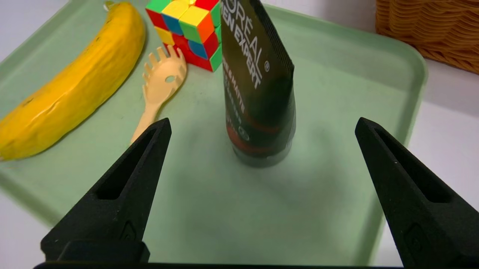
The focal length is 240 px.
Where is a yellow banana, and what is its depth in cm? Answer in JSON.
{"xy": [57, 107], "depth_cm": 19.5}
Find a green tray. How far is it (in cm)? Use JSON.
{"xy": [292, 213], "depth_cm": 17.2}
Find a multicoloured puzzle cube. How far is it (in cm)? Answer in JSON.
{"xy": [185, 19], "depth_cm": 18.7}
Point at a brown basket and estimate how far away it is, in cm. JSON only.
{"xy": [435, 24], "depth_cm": 17.7}
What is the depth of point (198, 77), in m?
0.232
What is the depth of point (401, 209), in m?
0.081
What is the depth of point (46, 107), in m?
0.191
